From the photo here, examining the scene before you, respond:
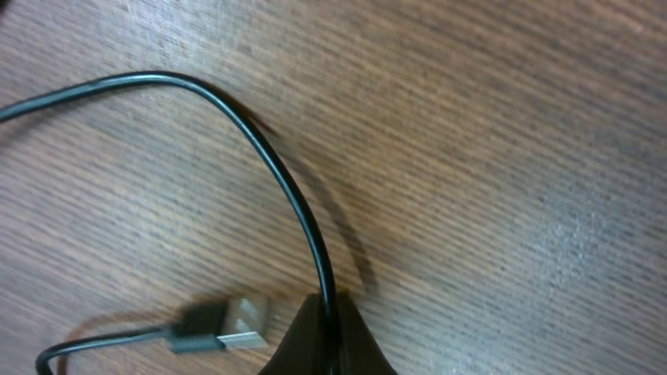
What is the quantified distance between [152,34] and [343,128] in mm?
52

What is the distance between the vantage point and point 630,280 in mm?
83

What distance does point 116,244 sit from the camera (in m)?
0.10

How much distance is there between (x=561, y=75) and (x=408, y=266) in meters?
0.06

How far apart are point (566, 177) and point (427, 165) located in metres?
0.03

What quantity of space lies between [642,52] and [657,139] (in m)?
0.02

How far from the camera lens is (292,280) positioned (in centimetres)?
9.6

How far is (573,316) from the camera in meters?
0.09

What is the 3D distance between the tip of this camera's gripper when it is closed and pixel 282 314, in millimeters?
15

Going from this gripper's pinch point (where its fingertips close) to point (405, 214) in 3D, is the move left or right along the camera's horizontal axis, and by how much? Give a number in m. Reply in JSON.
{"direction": "right", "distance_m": 0.020}

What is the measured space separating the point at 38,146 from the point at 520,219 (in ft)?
0.44

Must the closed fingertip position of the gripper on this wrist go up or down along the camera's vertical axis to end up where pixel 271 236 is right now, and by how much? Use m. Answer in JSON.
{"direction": "up", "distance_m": 0.021}

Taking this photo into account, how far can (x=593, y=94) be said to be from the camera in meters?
0.07

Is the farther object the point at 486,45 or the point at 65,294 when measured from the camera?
the point at 65,294

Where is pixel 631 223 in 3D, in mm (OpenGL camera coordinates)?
(71, -9, -79)

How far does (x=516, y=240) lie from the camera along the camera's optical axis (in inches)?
3.32

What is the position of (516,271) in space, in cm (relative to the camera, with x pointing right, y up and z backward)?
(4.8, -2.2, -8.7)

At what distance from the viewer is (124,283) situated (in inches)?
4.15

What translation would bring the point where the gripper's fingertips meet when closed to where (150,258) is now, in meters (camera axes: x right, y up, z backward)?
(-0.054, 0.013, -0.007)

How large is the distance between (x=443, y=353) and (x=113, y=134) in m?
0.11

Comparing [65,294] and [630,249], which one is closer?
[630,249]

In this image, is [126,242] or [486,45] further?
[126,242]

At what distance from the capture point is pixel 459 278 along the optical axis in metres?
0.09

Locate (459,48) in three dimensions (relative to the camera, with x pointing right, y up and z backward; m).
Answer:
(0.028, 0.031, -0.074)

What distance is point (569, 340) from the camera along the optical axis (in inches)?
3.54
